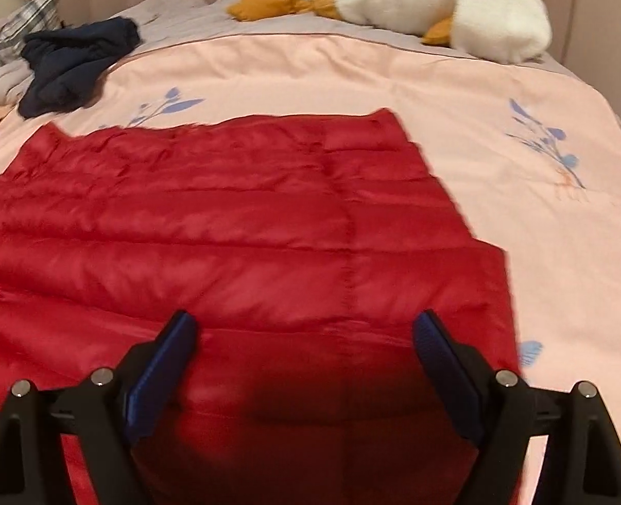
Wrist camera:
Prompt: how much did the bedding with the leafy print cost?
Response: i can't tell what it cost from a photo.

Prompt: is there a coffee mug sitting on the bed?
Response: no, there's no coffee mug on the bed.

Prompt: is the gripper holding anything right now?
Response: it doesn't seem to be gripping anything, since its two fingers are spread apart over the red quilted fabric.

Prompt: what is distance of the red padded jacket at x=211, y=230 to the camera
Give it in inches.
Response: 5.2

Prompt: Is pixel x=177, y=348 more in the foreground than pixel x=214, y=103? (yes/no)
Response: Yes.

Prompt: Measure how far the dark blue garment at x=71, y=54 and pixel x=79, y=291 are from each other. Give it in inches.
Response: 24.4

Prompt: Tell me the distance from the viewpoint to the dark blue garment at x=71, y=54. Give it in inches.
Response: 15.7

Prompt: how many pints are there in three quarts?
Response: there are six pints in three quarts.

